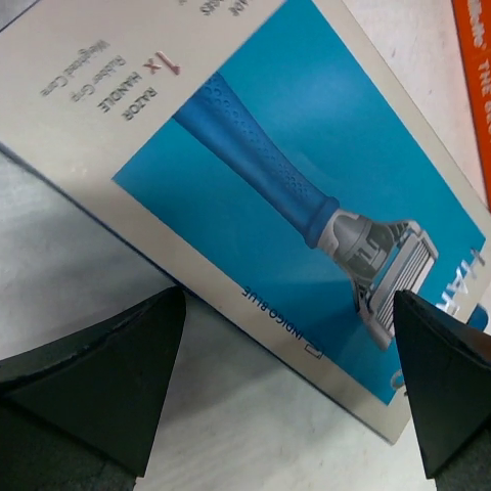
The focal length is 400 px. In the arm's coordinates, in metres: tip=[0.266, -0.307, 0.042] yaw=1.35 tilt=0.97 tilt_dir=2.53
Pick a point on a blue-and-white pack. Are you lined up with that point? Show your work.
Blue-and-white pack: at (240, 137)
Going straight down, the gripper lands at: (290, 296)
Gap right in the picture: about -0.023 m
Gap up in the picture: about 0.053 m
Picture right, in the arm's axes = (cos(yaw), sin(yaw)) = (cos(1.35), sin(1.35)) = (0.219, 0.976)
Picture up, in the arm's axes = (-sin(yaw), cos(yaw)) = (-0.976, 0.219)
Move = gap right * picture right + gap up * picture up = -0.023 * (0.219, 0.976) + 0.053 * (-0.976, 0.219) = (-0.057, -0.011) m
New position = tip + move = (0.266, -0.307) + (-0.057, -0.011) = (0.209, -0.318) m
Distance to move = sqrt((-0.057)^2 + (-0.011)^2) = 0.058 m
Lined up (within 0.02 m)? 0.058 >= 0.02, so no
